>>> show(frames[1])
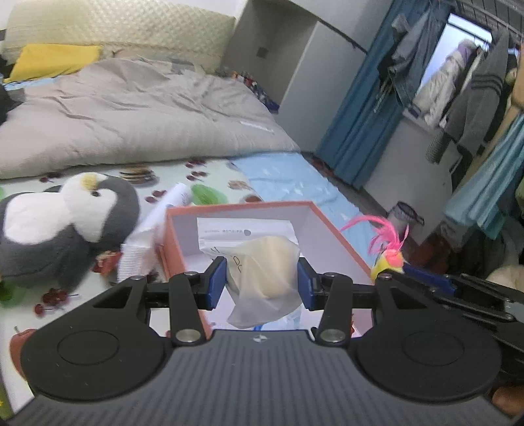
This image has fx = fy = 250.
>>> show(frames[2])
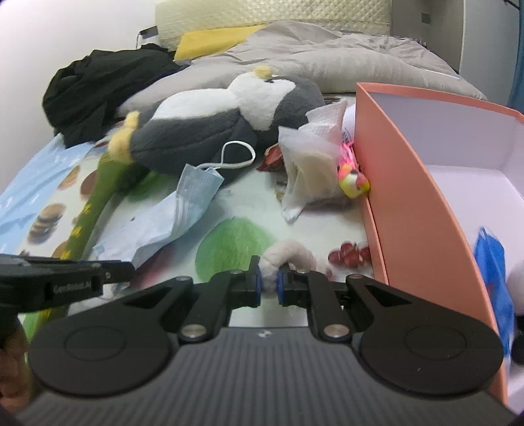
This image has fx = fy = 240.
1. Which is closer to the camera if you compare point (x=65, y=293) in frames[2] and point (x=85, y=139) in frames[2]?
point (x=65, y=293) in frames[2]
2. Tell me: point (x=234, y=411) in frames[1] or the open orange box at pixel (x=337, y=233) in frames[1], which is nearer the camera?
point (x=234, y=411) in frames[1]
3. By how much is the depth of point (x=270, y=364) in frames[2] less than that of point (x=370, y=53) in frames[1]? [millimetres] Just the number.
1796
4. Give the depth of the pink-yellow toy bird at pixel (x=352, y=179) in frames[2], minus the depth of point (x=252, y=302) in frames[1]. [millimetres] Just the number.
93
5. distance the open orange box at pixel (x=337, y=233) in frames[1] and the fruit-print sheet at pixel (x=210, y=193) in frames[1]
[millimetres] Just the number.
322
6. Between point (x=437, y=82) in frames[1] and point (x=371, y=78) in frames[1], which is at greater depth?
point (x=371, y=78) in frames[1]
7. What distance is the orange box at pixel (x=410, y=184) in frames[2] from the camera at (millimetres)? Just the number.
131
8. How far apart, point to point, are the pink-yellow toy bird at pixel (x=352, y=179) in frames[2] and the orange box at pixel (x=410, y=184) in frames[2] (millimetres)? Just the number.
95
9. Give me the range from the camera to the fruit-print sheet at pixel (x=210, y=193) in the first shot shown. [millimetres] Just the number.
604
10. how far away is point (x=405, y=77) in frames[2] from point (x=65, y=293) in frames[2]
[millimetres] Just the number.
742
